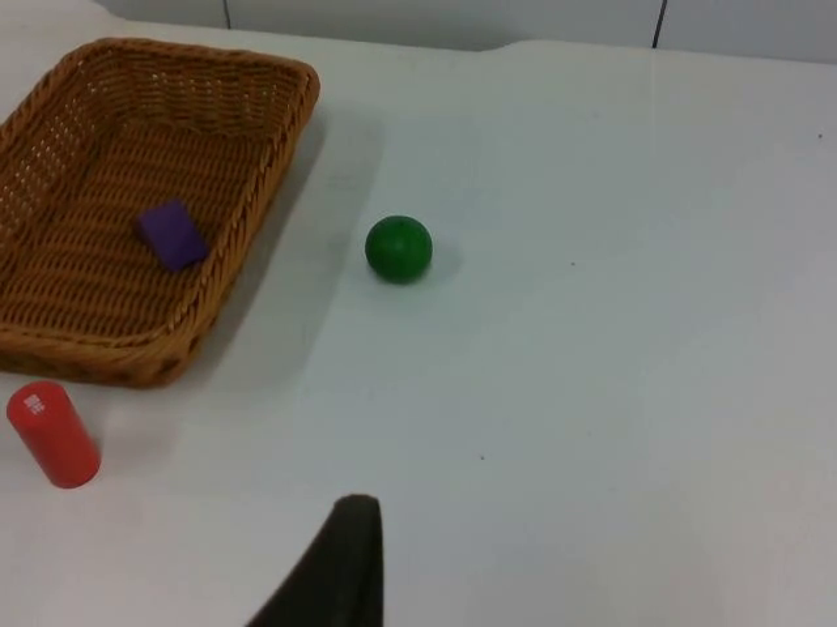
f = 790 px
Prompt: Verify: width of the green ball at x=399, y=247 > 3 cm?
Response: yes

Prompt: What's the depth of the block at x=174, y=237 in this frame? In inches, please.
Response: About 20.4 in.

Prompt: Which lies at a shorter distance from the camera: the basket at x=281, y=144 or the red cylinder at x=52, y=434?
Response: That would be the red cylinder.

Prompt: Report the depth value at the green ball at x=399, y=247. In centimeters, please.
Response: The camera is 51.1 cm from the green ball at x=399, y=247.

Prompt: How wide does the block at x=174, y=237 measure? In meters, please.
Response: 0.033 m, roughly.

